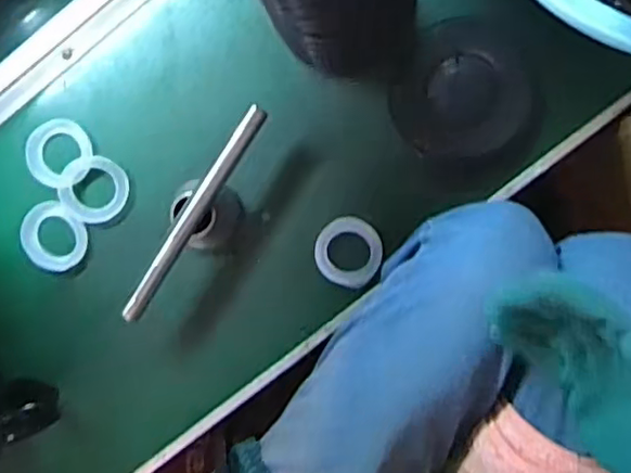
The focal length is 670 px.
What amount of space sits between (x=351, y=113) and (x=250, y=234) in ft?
0.460

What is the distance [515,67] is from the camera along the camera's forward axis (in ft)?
1.848

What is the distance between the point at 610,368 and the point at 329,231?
0.265 meters

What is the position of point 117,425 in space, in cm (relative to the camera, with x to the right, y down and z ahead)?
(-19.1, 18.2, 64.9)

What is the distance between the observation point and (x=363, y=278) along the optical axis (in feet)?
1.931

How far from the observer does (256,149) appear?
60.4 centimetres

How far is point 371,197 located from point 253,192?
10.6 centimetres

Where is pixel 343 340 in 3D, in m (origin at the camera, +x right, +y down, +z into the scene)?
(0.022, 0.083, 0.541)

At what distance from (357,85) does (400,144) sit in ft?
0.208

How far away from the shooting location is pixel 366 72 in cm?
57.4

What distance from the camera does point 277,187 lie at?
0.607m

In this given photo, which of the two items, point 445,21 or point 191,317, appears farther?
point 191,317

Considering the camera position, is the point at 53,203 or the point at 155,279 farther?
the point at 53,203

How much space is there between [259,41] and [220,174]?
0.135 meters

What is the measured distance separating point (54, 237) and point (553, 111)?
46.0cm

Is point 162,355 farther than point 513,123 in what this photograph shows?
Yes

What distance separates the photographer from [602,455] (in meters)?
0.429

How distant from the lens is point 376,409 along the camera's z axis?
0.499 meters

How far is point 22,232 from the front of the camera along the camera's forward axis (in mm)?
603

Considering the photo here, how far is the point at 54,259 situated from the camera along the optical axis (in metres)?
0.611

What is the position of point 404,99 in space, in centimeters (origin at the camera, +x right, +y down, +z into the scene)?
(7.7, -11.7, 57.7)
